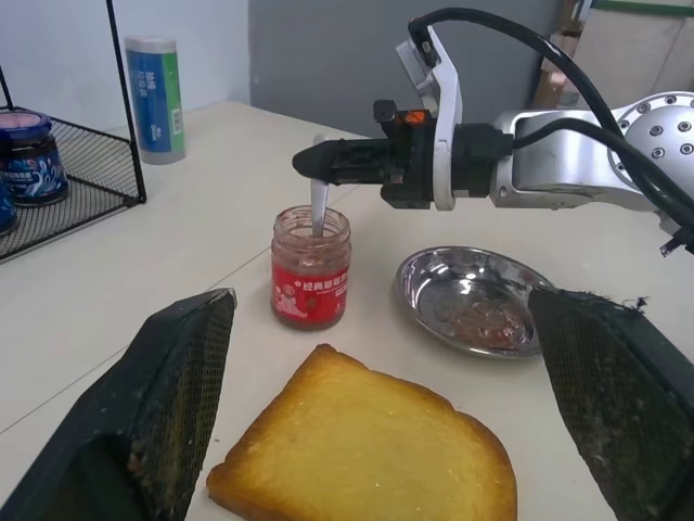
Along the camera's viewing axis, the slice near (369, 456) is 8.7 inches out.
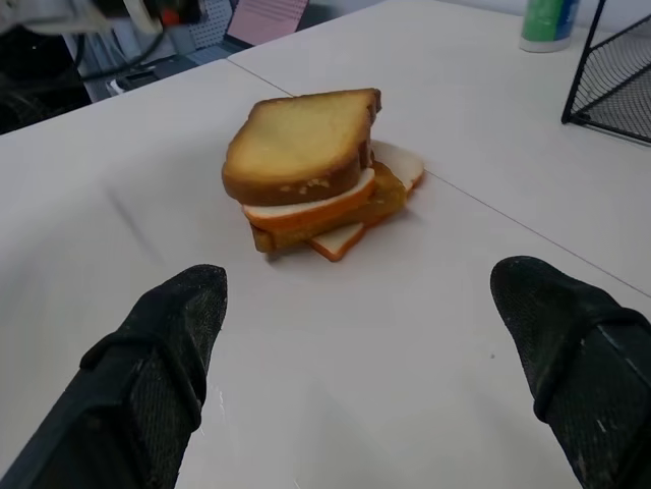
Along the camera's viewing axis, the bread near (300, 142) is 11.8 inches out.
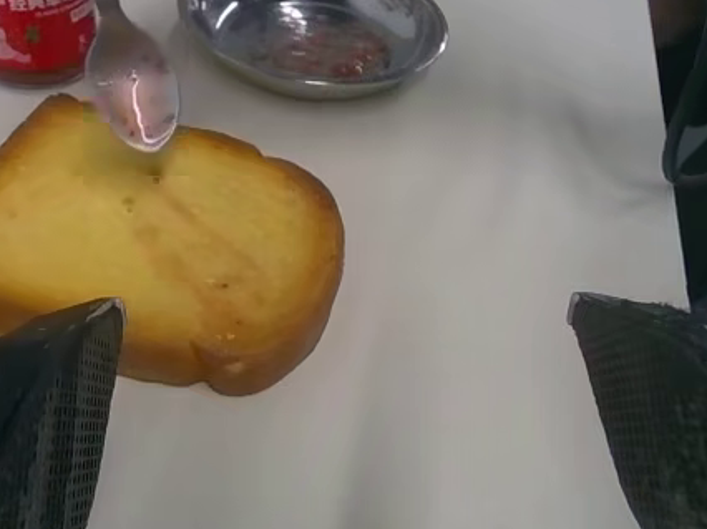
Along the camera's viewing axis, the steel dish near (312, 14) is 14.7 inches out.
